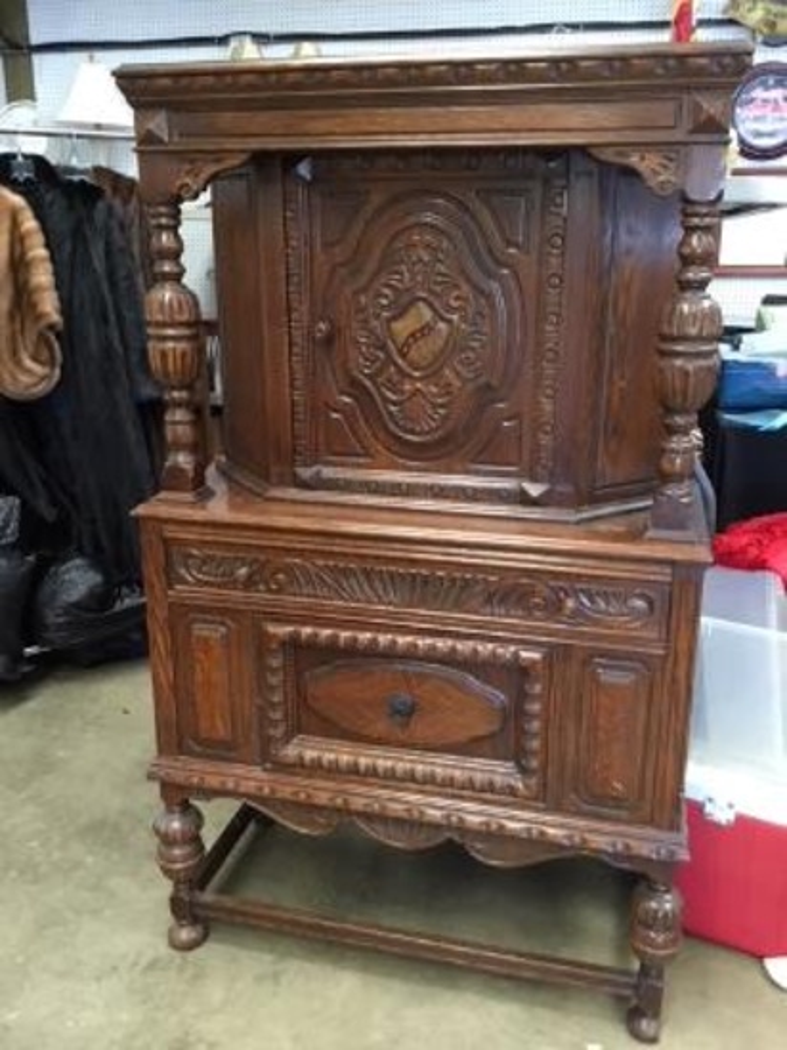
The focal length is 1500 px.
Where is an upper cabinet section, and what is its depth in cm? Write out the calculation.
Location: (446, 272)
Endpoints: (153, 254), (703, 289)
Span in the image = √((703 - 153)² + (289 - 254)²) = 551 px
Actual span ≈ 98.6 cm
Distance from the camera = focal length · actual span / span in the image = 1500 · 98.6 / 551 = 268.4 cm
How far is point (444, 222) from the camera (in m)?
2.658
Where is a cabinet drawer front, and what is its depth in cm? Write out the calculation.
Location: (426, 588)
Endpoints: (170, 566), (667, 611)
Span in the image = √((667 - 170)² + (611 - 566)²) = 499 px
Actual span ≈ 91.8 cm
Distance from the camera = focal length · actual span / span in the image = 1500 · 91.8 / 499 = 276.0 cm
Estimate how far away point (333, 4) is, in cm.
425.8
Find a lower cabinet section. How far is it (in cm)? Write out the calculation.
Location: (419, 711)
Endpoints: (178, 676), (656, 737)
Span in the image = √((656 - 178)² + (737 - 676)²) = 482 px
Actual span ≈ 91.7 cm
Distance from the camera = focal length · actual span / span in the image = 1500 · 91.7 / 482 = 285.4 cm
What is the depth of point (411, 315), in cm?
272.4
